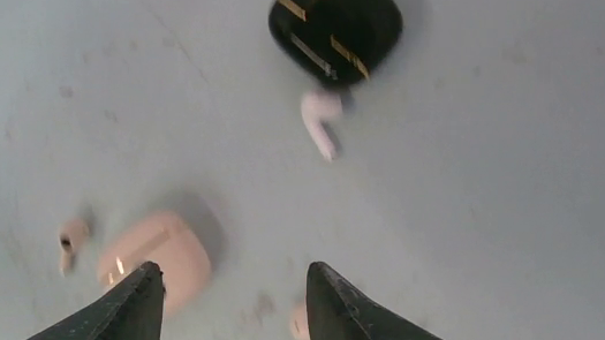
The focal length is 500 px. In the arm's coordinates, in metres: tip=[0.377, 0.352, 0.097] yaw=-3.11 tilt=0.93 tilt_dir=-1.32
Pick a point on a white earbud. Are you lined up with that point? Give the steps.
White earbud: at (319, 121)
Going straight down, the gripper lands at: (286, 253)
Error right in the image ≈ 0.017 m
Error up in the image ≈ 0.059 m
Image right, in the arm's axes = (cos(yaw), sin(yaw)) = (cos(-3.11), sin(-3.11)) = (-1.000, -0.032)
Image up, in the arm's axes = (-sin(yaw), cos(yaw)) = (0.032, -1.000)
Move = error right × image right + error up × image up = 0.017 × (-1.000, -0.032) + 0.059 × (0.032, -1.000) = (-0.015, -0.060) m
Target = tip + move = (0.377, 0.352) + (-0.015, -0.060) = (0.362, 0.292) m
Distance to move = √((-0.015)² + (-0.060)²) = 0.062 m
Lined up (within 0.02 m)? 0.062 ≥ 0.02, so no
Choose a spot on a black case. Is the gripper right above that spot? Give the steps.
Black case: at (334, 21)
Going straight down, the gripper lands at: (286, 253)
Error right in the image ≈ 0.026 m
Error up in the image ≈ 0.096 m
Image right, in the arm's axes = (cos(yaw), sin(yaw)) = (cos(-3.11), sin(-3.11)) = (-1.000, -0.032)
Image up, in the arm's axes = (-sin(yaw), cos(yaw)) = (0.032, -1.000)
Move = error right × image right + error up × image up = 0.026 × (-1.000, -0.032) + 0.096 × (0.032, -1.000) = (-0.023, -0.097) m
Target = tip + move = (0.377, 0.352) + (-0.023, -0.097) = (0.354, 0.255) m
Distance to move = √((-0.023)² + (-0.097)²) = 0.100 m
Lined up (within 0.02 m)? 0.100 ≥ 0.02, so no
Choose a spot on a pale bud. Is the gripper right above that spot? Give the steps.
Pale bud: at (73, 241)
Going straight down, the gripper lands at: (286, 253)
Error right in the image ≈ -0.106 m
Error up in the image ≈ 0.005 m
Image right, in the arm's axes = (cos(yaw), sin(yaw)) = (cos(-3.11), sin(-3.11)) = (-1.000, -0.032)
Image up, in the arm's axes = (-sin(yaw), cos(yaw)) = (0.032, -1.000)
Move = error right × image right + error up × image up = -0.106 × (-1.000, -0.032) + 0.005 × (0.032, -1.000) = (0.106, -0.002) m
Target = tip + move = (0.377, 0.352) + (0.106, -0.002) = (0.483, 0.350) m
Distance to move = √(0.106² + (-0.002)²) = 0.106 m
Lined up (within 0.02 m)? 0.106 ≥ 0.02, so no
